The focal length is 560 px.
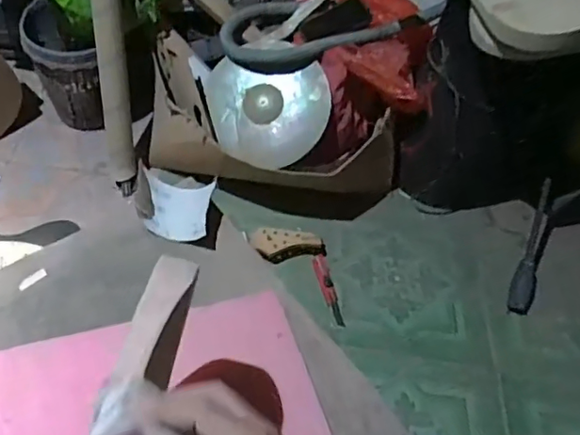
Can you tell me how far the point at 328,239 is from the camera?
1.359 m

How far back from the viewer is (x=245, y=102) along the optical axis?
1.275 meters

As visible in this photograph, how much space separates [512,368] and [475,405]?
0.136m

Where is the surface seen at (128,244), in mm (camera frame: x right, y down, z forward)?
(-232, 38, 780)

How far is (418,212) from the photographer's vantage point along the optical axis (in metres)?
1.441

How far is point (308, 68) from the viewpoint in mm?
1271

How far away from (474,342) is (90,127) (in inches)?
40.93

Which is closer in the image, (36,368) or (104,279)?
(36,368)

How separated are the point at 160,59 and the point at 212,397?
1.107 metres

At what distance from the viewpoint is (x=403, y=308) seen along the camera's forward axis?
1286mm

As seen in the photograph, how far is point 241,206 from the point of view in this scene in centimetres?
135.2

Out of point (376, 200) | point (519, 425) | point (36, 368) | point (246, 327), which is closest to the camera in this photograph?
point (36, 368)

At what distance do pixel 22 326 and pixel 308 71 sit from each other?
32.67 inches

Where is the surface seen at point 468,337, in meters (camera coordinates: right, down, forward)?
(0.375, 0.260, 1.268)

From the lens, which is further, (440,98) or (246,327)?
(440,98)

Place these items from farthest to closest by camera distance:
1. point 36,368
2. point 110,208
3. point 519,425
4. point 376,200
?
point 376,200 > point 110,208 > point 519,425 > point 36,368

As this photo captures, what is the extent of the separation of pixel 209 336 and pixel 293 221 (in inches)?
26.01

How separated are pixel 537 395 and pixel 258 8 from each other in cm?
107.2

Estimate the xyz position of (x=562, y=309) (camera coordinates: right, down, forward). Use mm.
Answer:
(596, 208, 1350)

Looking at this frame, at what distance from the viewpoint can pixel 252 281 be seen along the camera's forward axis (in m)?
0.796

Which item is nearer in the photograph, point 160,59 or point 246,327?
point 246,327

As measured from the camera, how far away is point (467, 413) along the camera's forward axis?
116.6cm

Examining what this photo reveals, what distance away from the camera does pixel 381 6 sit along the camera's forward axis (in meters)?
1.402
